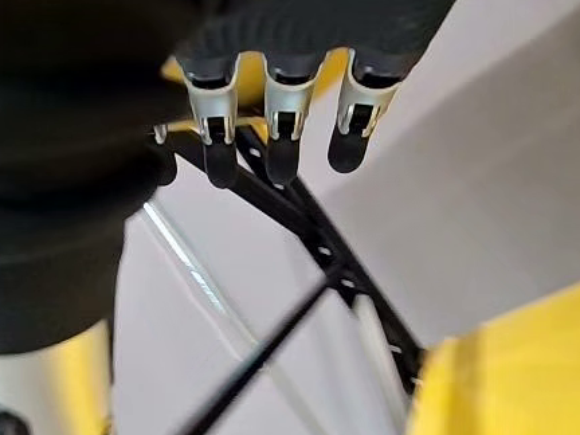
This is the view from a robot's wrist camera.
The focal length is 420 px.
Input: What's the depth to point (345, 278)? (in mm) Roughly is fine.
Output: 589 mm
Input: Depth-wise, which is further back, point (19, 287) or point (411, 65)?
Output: point (411, 65)
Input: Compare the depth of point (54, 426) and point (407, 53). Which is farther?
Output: point (407, 53)
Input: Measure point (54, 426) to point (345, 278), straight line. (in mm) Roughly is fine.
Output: 522 mm
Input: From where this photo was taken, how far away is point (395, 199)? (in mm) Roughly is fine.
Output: 845 mm
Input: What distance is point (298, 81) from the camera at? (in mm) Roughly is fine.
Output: 155 mm
